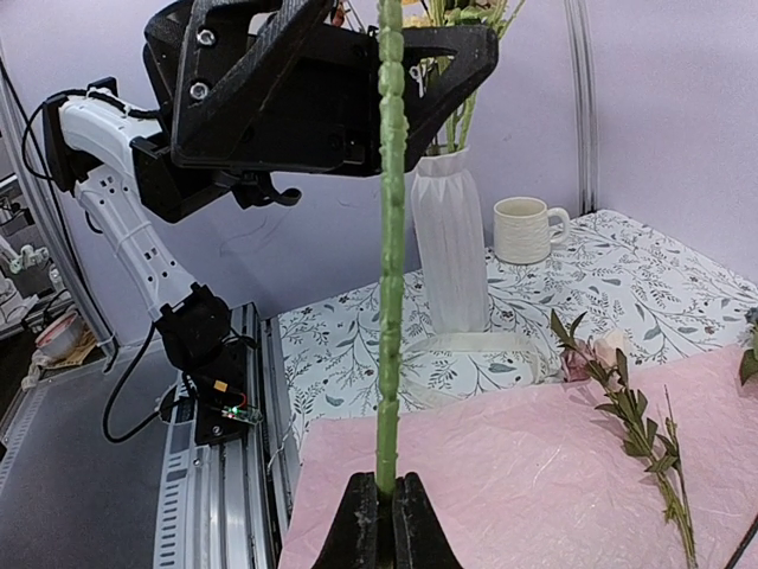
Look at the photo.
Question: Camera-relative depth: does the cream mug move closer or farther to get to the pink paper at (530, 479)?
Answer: closer

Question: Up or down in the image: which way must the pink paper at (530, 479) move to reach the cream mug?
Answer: up

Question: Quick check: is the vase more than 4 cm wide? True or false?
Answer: true

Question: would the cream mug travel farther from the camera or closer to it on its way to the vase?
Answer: closer

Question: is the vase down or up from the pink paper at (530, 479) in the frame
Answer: up

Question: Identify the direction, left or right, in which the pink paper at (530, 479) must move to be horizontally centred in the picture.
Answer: left

